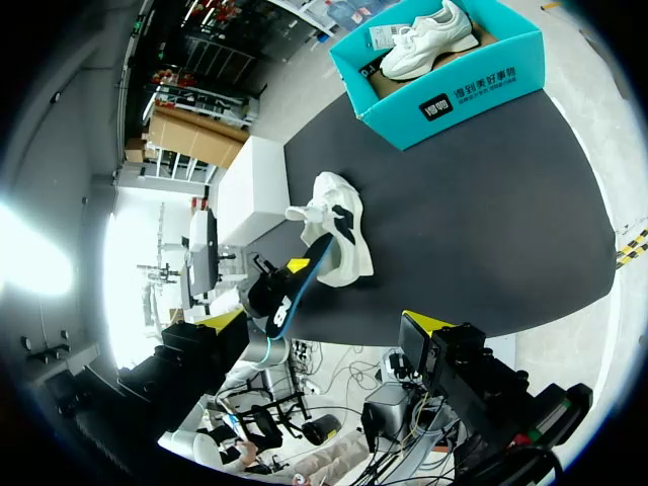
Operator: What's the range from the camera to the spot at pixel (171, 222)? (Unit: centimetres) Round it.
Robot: 364 centimetres
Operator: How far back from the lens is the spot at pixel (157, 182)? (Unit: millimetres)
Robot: 3663 millimetres
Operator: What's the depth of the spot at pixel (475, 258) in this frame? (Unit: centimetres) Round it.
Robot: 31 centimetres
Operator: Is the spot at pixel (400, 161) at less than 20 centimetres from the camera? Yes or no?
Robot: no
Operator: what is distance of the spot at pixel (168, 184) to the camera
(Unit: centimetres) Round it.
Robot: 386 centimetres
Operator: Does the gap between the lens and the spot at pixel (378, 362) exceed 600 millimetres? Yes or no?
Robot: yes
